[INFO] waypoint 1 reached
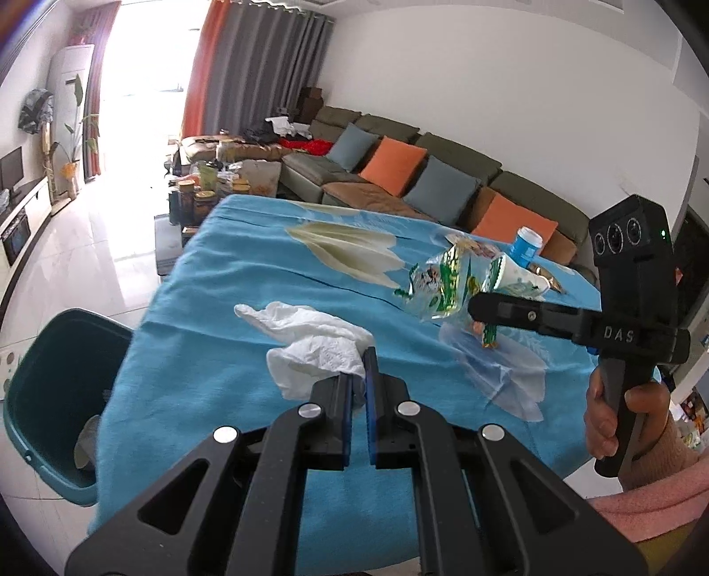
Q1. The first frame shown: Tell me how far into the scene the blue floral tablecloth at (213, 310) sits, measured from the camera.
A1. 0.2 meters

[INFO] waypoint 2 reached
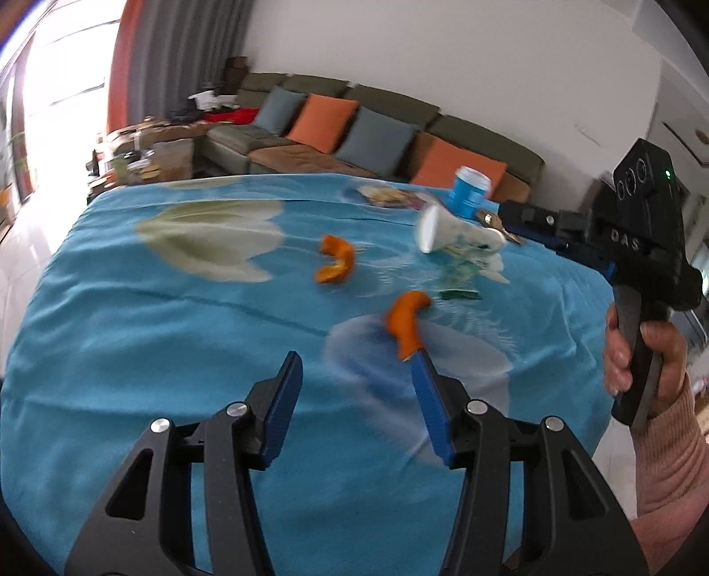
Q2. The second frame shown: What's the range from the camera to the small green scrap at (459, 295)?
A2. 0.2 meters

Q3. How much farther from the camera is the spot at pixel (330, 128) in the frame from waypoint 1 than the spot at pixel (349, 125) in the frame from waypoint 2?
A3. 0.9 meters

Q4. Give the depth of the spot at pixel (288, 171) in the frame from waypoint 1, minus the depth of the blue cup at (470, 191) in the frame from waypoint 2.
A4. 1.6 meters

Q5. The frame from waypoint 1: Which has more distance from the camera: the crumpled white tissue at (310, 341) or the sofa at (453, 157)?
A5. The sofa

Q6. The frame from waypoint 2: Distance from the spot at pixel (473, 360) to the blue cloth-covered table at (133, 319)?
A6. 0.2 meters

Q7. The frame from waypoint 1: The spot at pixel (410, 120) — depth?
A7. 2.1 meters

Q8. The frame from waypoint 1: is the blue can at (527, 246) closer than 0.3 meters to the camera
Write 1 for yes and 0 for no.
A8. 0

